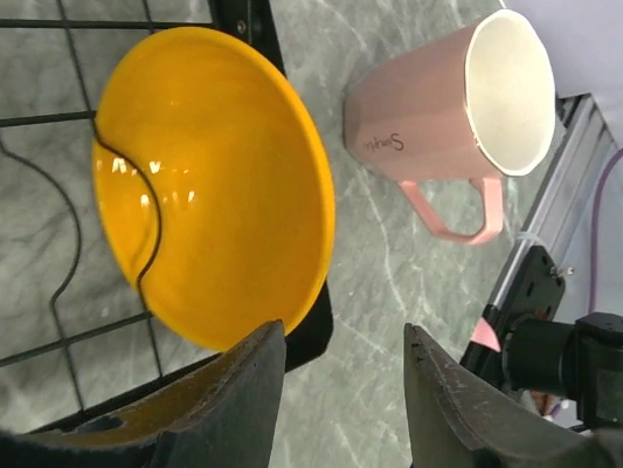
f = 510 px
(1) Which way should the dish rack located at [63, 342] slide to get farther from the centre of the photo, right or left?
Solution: left
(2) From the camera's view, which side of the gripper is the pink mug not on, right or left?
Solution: left
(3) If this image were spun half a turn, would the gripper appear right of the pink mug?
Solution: yes
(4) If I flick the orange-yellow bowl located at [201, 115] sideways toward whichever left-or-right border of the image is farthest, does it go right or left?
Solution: right
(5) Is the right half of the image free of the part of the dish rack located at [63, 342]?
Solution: yes
